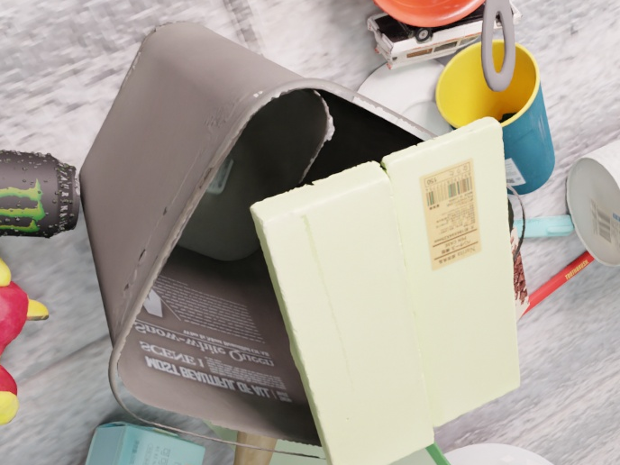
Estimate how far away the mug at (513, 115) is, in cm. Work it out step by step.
Edge pixels: (519, 45), (519, 194)
Physical span ≈ 11.8 cm
Apparent span = 194 − 45 = 149 px
Focal length ≈ 830 px
Depth = focal length × physical span / apparent span = 830 × 11.8 / 149 = 65.7 cm
